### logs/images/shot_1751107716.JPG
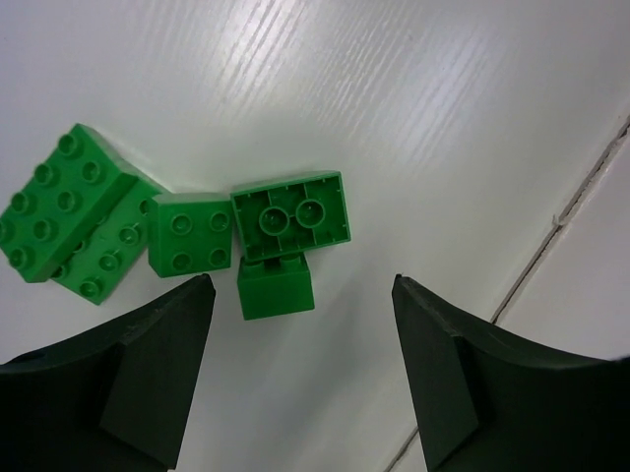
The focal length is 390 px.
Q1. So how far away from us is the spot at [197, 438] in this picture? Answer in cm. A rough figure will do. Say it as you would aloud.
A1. twenty-two centimetres

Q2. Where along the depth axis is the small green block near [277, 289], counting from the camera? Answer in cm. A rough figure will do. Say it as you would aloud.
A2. sixteen centimetres

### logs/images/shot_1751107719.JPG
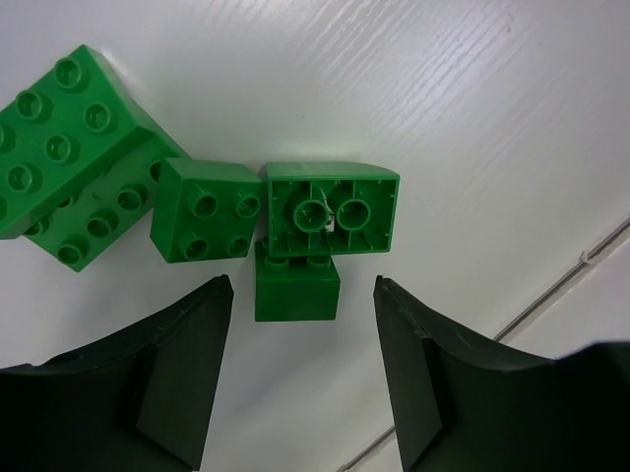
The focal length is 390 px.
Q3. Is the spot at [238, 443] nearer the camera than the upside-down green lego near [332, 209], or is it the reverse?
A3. the upside-down green lego near [332, 209]

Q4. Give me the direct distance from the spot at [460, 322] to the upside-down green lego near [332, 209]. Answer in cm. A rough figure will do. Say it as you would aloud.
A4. eleven centimetres

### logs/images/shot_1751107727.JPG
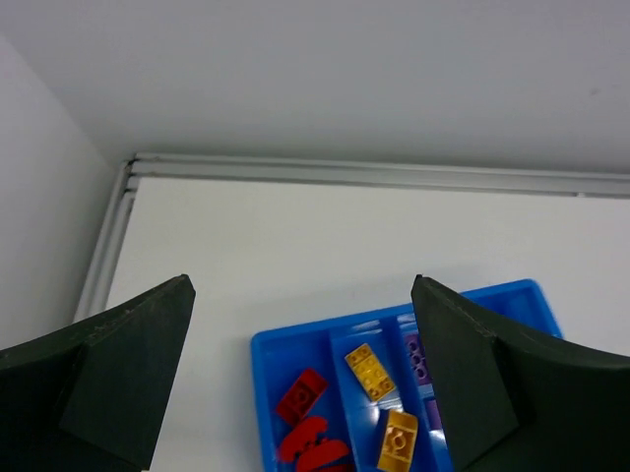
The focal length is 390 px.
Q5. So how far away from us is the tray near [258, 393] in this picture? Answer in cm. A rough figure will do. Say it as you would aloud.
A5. forty centimetres

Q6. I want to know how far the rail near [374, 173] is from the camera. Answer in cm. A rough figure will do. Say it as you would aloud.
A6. sixty-two centimetres

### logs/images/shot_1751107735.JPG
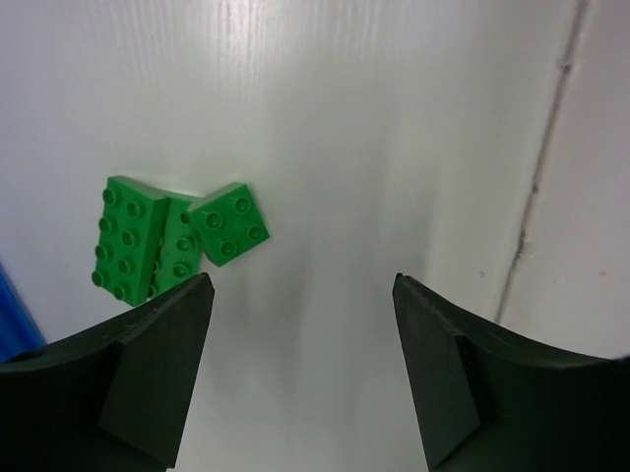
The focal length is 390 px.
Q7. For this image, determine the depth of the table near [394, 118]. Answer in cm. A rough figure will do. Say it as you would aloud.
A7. twenty centimetres

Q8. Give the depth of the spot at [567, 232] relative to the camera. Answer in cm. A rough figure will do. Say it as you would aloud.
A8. twenty-three centimetres

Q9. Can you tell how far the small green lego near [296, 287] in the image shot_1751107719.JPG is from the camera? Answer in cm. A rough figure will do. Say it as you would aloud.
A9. fourteen centimetres

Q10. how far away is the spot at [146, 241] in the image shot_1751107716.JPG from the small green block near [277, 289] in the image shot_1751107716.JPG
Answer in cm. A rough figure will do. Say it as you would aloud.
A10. six centimetres

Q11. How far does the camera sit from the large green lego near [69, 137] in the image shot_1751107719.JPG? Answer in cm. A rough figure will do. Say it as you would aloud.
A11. twelve centimetres

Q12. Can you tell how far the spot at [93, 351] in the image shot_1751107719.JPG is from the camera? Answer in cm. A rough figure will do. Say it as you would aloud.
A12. eight centimetres

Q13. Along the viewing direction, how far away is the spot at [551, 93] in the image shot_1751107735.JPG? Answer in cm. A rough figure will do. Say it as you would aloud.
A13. twenty centimetres

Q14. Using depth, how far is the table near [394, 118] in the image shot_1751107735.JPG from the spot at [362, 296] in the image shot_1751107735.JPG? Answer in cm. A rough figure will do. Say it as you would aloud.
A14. eleven centimetres

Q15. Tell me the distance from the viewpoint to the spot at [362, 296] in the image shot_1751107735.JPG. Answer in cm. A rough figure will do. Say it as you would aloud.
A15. twenty-four centimetres

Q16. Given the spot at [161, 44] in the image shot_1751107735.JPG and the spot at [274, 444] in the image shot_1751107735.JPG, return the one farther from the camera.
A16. the spot at [274, 444] in the image shot_1751107735.JPG

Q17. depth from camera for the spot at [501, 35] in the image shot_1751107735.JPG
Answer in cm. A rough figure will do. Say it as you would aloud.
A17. nineteen centimetres

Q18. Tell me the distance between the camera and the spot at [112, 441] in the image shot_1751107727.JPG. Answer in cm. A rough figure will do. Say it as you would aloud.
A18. nine centimetres

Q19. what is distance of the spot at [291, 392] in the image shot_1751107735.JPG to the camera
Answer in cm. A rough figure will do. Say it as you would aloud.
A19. twenty-six centimetres

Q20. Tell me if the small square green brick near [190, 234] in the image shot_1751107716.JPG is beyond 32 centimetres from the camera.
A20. no

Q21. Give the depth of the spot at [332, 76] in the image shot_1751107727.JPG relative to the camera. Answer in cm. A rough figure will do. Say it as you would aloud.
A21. fifty centimetres

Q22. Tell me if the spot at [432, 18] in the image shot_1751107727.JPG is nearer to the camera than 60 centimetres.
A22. yes

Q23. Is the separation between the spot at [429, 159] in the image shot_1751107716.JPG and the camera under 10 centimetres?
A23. no

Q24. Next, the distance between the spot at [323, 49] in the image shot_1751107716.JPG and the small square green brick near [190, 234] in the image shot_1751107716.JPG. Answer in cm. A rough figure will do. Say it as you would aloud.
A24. ten centimetres

